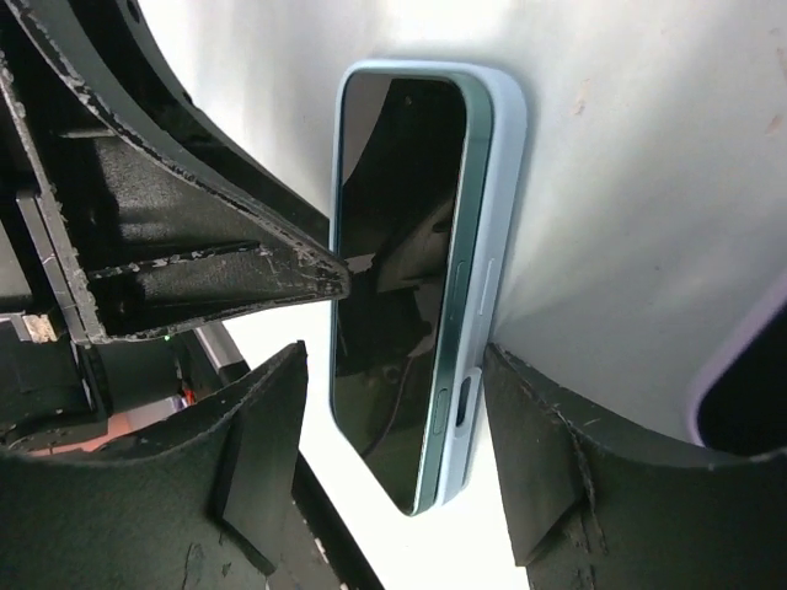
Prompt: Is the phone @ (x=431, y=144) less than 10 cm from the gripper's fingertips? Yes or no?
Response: yes

